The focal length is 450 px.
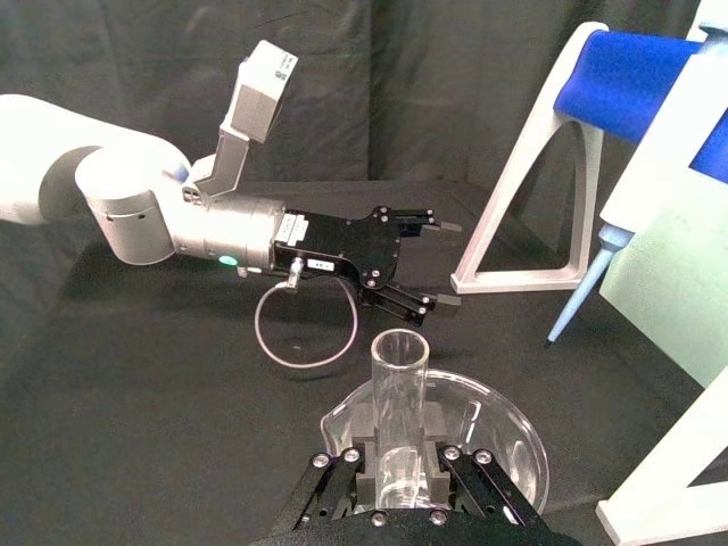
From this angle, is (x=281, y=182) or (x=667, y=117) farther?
(x=281, y=182)

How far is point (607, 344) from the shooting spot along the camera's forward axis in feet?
1.482

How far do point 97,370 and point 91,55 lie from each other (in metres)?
0.493

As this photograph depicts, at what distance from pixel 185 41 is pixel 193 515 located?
0.619 metres

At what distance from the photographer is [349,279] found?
363 mm

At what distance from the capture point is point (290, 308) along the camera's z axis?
0.463 m

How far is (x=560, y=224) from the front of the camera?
0.883m

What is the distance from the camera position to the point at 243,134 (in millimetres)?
268

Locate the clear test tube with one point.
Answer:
[396, 387]

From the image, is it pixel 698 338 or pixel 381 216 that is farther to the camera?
pixel 698 338

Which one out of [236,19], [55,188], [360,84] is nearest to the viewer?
[55,188]

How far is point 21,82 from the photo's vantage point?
25.28 inches

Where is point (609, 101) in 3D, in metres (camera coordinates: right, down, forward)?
(0.192, -0.134, 0.346)

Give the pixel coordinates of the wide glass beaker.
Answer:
[514, 430]

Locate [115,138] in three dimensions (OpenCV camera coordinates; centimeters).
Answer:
(-20.3, -11.2, 36.5)

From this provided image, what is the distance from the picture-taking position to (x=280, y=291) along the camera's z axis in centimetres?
48.7

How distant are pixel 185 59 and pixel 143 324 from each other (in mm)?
424

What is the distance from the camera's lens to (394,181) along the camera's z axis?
2.635ft

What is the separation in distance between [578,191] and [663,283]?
1.464 ft
